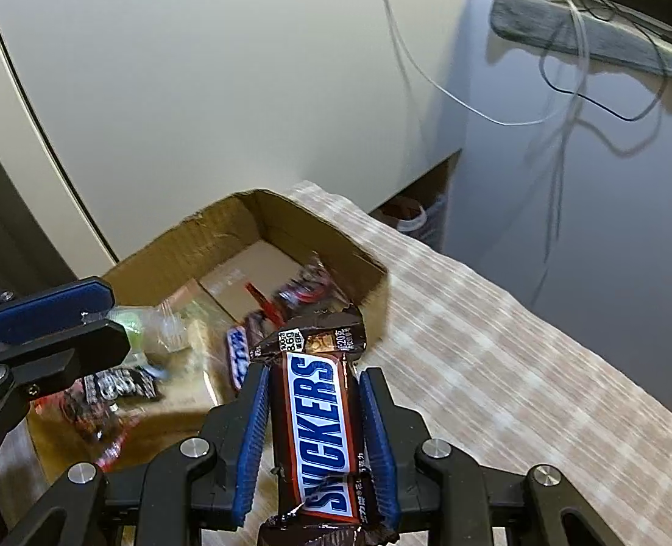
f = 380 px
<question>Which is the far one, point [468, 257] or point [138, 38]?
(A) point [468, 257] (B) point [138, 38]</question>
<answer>(A) point [468, 257]</answer>
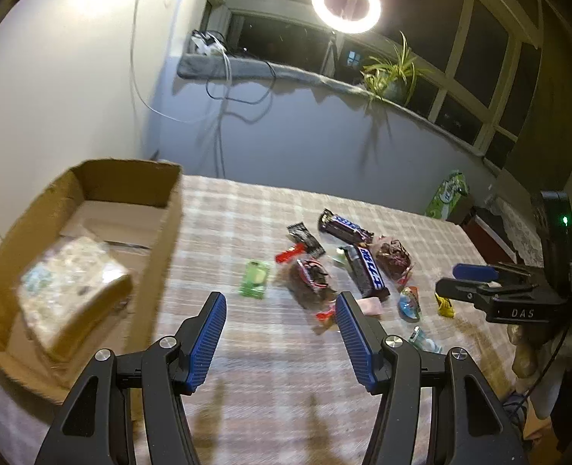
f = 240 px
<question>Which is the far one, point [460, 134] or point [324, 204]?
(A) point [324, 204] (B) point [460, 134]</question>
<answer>(B) point [460, 134]</answer>
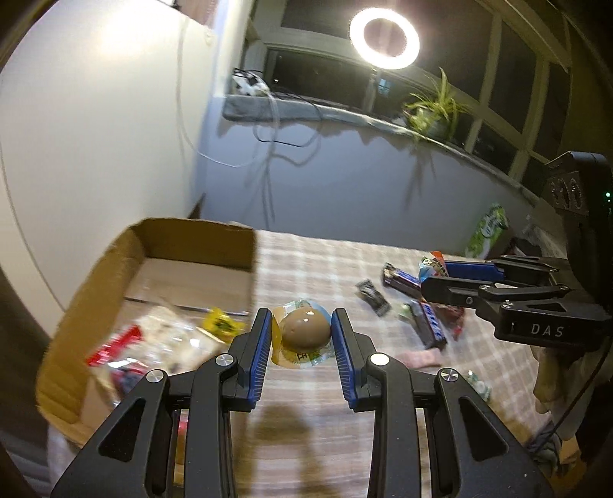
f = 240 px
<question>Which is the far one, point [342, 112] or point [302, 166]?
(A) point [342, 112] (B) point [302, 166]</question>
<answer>(B) point [302, 166]</answer>
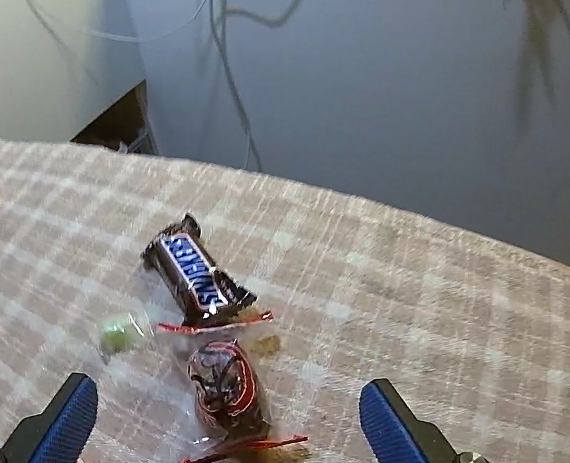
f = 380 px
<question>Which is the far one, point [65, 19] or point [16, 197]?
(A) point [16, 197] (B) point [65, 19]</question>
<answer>(B) point [65, 19]</answer>
